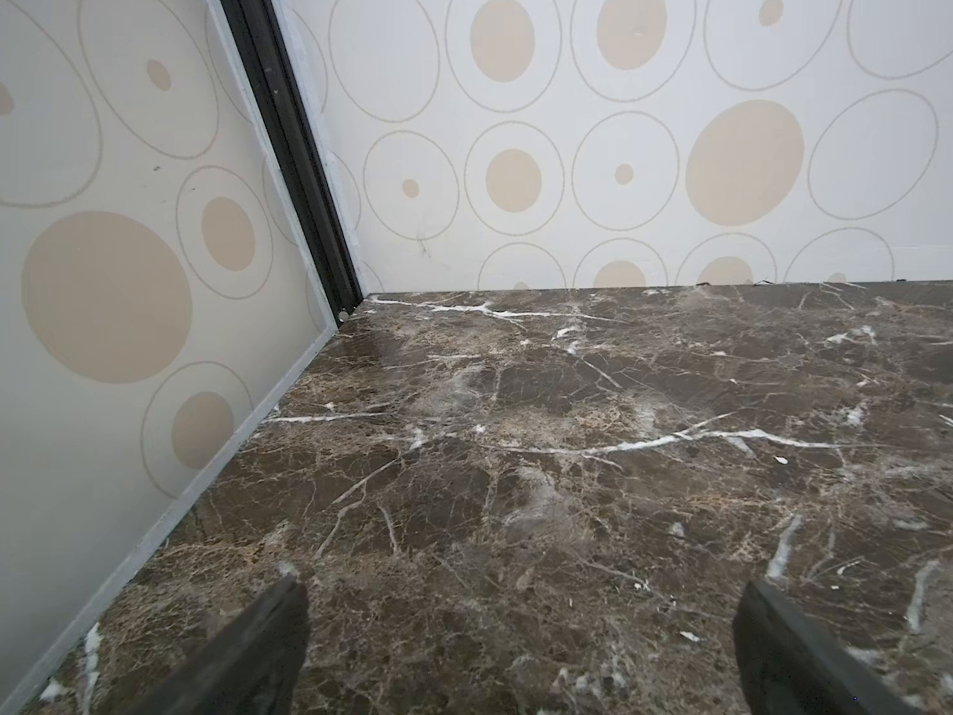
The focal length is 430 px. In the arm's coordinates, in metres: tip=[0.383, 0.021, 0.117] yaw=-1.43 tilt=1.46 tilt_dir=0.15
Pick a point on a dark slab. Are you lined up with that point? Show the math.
Dark slab: at (527, 475)
Going straight down, the gripper lands: below the picture
Gap right in the picture ≈ -0.001 m
Gap up in the picture ≈ 0.137 m
Picture right, in the arm's axes = (cos(yaw), sin(yaw)) = (cos(-1.43), sin(-1.43)) = (0.140, -0.990)
Picture up, in the arm's axes = (-sin(yaw), cos(yaw)) = (0.990, 0.140)
Move = gap right × picture right + gap up × picture up = -0.001 × (0.140, -0.990) + 0.137 × (0.990, 0.140) = (0.135, 0.020) m
New position = tip + move = (0.383, 0.021) + (0.135, 0.020) = (0.518, 0.041) m
Distance to move = √(0.135² + 0.020²) = 0.136 m
Lined up (within 0.02 m)? 0.136 ≥ 0.02, so no
